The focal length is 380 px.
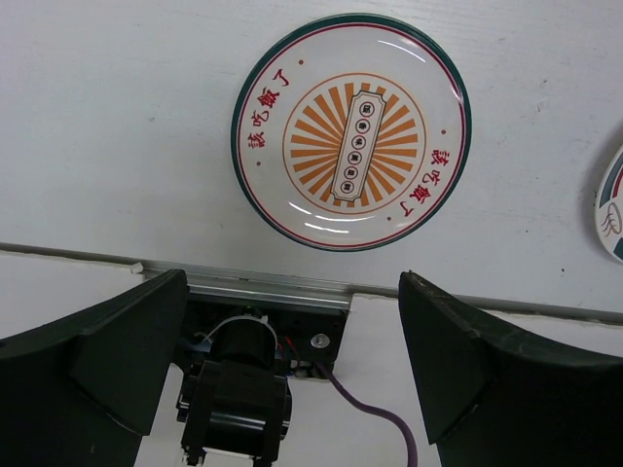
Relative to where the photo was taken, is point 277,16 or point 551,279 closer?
point 277,16

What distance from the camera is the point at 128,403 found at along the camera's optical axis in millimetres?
104

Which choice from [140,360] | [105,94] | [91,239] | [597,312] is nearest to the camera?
[140,360]

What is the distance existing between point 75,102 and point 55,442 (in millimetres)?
295

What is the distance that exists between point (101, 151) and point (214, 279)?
150 mm

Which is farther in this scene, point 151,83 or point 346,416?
point 346,416

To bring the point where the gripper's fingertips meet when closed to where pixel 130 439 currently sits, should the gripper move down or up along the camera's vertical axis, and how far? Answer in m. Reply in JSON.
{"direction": "down", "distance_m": 0.039}

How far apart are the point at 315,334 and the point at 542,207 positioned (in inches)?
9.71

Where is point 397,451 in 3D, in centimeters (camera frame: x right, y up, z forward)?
(12.6, -28.8, 50.9)

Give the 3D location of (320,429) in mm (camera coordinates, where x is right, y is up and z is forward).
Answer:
(21, -246, 485)

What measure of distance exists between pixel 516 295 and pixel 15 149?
1.575ft

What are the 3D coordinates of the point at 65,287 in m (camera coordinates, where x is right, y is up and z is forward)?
(-0.235, -0.049, 0.372)

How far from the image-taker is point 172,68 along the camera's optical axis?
28.5 cm

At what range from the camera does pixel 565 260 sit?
0.37 meters

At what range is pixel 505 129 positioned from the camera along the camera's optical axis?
1.005ft

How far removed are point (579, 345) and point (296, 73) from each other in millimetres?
410

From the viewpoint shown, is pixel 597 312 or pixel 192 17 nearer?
pixel 192 17

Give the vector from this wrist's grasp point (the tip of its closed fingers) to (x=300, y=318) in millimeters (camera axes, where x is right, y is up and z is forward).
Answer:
(1, -66, 242)

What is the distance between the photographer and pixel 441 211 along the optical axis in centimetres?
34.1

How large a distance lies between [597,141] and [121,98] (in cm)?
38.5

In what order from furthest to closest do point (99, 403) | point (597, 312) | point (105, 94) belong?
point (597, 312) > point (105, 94) > point (99, 403)

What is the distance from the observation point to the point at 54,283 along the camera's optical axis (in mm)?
370

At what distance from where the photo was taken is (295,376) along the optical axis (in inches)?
17.10

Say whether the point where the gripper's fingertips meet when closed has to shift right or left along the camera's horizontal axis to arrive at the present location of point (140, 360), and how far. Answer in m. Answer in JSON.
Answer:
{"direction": "left", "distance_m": 0.042}

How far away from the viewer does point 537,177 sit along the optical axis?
12.81 inches

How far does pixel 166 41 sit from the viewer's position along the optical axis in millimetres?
276

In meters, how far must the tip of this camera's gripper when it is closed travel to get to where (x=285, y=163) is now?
0.18
